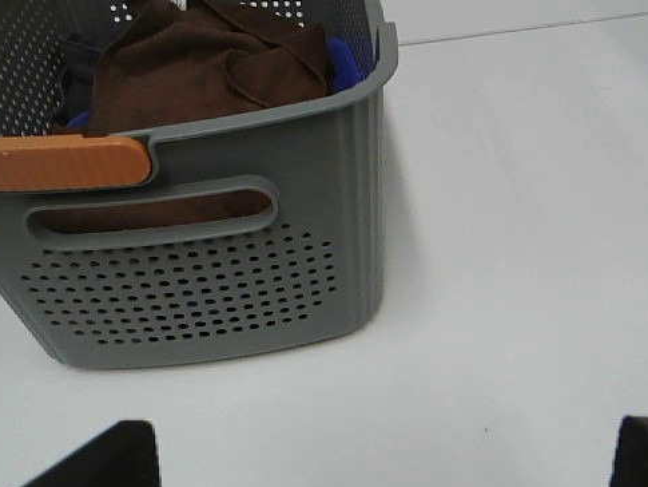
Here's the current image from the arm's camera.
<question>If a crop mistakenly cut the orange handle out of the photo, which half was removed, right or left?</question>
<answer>left</answer>
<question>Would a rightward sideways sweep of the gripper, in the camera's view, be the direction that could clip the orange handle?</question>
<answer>no</answer>
